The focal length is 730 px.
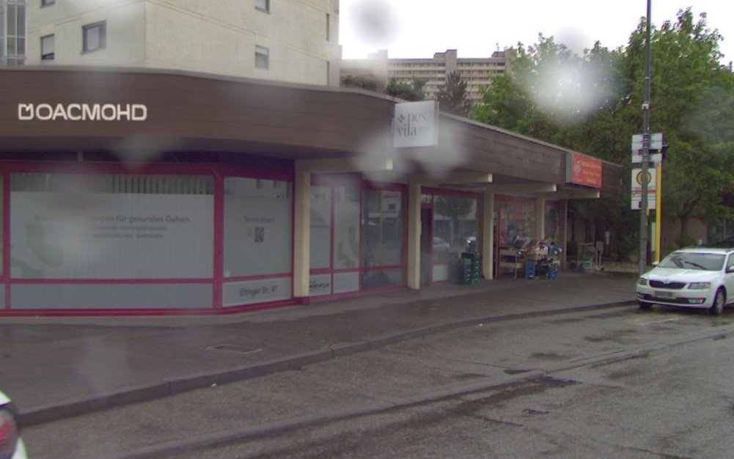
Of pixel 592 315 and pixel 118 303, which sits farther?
pixel 592 315

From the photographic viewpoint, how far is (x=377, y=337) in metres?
10.6

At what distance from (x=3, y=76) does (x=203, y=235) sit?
4.30m

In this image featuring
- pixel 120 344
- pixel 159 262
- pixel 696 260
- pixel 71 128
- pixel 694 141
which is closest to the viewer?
pixel 120 344

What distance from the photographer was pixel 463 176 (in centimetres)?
1891

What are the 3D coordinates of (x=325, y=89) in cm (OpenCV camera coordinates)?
(-73, -230, 1252)

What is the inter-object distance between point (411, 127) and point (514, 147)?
6524 millimetres

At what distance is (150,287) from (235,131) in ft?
10.7

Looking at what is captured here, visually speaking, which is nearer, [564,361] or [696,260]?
[564,361]

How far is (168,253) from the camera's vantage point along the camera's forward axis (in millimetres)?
12962

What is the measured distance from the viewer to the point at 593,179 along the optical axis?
2531cm

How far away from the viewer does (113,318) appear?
39.3 feet

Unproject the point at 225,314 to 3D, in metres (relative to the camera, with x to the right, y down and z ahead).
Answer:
(-2.58, 1.48, 13.02)

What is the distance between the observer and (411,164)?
17.3 metres

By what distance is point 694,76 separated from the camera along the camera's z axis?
1346 inches

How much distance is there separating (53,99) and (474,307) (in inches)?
349

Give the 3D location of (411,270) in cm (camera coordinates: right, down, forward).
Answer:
(113, 106, 1961)

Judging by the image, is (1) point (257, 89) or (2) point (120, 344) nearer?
(2) point (120, 344)

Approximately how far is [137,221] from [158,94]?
2.41m

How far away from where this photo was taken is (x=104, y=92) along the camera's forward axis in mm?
11448

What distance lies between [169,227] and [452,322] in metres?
5.30

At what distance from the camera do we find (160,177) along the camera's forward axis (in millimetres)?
13080

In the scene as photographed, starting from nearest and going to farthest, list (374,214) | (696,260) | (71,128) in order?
1. (71,128)
2. (374,214)
3. (696,260)
